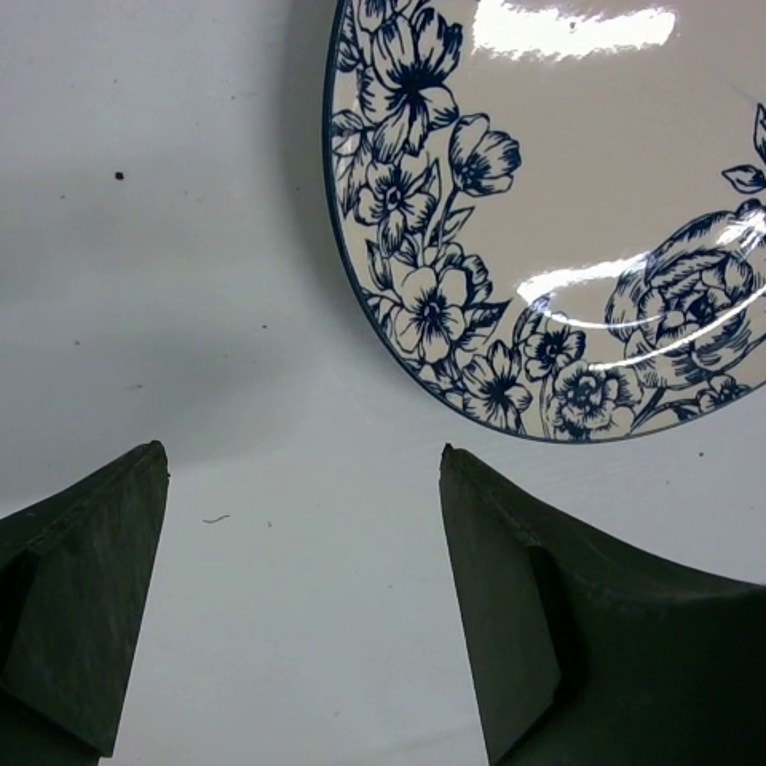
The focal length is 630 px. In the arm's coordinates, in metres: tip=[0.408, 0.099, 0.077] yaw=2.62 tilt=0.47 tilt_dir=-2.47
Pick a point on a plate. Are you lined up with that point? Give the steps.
Plate: at (583, 192)
Spot straight below the gripper: (273, 356)
Gap right in the picture ≈ 0.100 m
Gap up in the picture ≈ 0.051 m
Picture right, in the arm's axes = (cos(yaw), sin(yaw)) = (cos(2.62), sin(2.62)) = (-0.867, 0.498)
Picture up, in the arm's axes = (-sin(yaw), cos(yaw)) = (-0.498, -0.867)
Move = gap right * picture right + gap up * picture up = 0.100 * (-0.867, 0.498) + 0.051 * (-0.498, -0.867) = (-0.112, 0.006) m
Goal = tip + move = (0.408, 0.099) + (-0.112, 0.006) = (0.296, 0.105) m
Length of the move = sqrt((-0.112)^2 + 0.006^2) = 0.112 m
Lined up (within 0.02 m)? 0.112 >= 0.02, so no
